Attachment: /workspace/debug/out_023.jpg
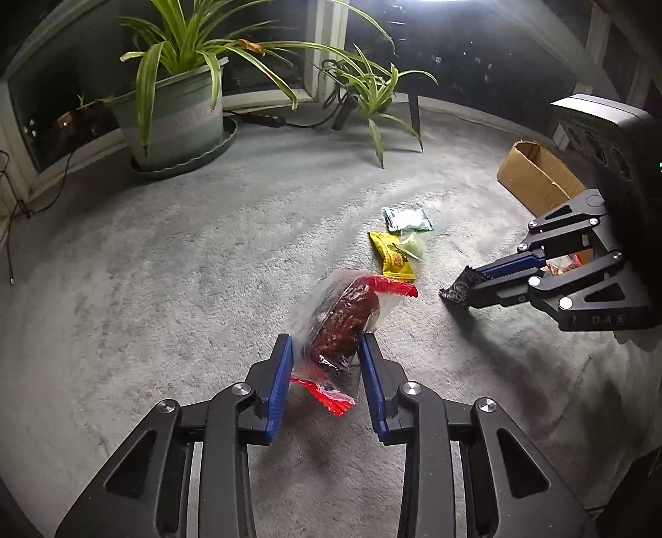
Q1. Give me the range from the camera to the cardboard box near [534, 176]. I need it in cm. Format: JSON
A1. {"value_cm": 22}

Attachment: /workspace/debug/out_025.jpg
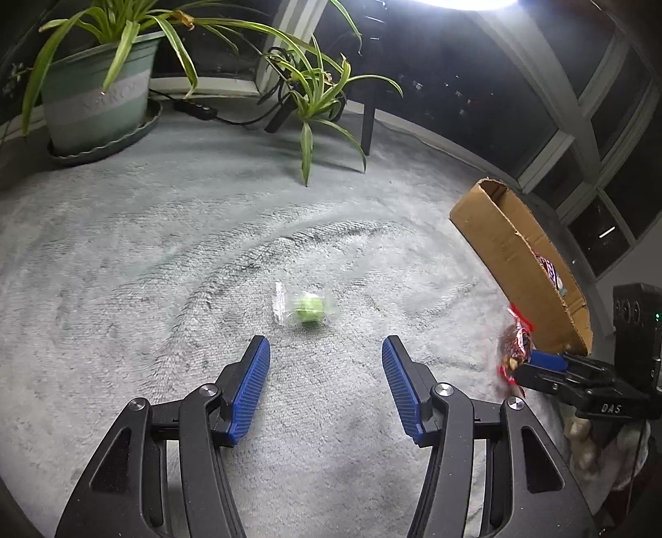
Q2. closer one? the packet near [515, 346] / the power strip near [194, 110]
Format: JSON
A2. {"value": "packet"}

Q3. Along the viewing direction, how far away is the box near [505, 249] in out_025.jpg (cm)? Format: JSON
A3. {"value_cm": 22}

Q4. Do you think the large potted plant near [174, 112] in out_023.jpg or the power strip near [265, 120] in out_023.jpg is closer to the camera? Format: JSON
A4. {"value": "large potted plant"}

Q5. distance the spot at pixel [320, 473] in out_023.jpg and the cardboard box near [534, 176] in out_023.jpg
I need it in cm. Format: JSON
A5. {"value_cm": 36}

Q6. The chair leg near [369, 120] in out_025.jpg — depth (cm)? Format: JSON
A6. {"value_cm": 26}

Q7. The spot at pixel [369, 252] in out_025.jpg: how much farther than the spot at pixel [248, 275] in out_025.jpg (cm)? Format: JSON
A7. {"value_cm": 5}

